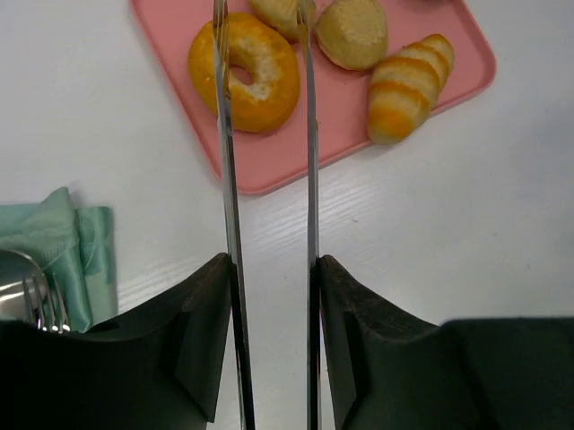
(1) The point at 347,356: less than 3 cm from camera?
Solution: no
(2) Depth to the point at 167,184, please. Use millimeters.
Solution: 283 mm
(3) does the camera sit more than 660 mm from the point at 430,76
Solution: no
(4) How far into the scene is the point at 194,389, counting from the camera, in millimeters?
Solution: 81 mm
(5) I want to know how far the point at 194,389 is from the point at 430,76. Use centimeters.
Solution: 29.8 cm
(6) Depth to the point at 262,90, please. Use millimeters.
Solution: 270 mm
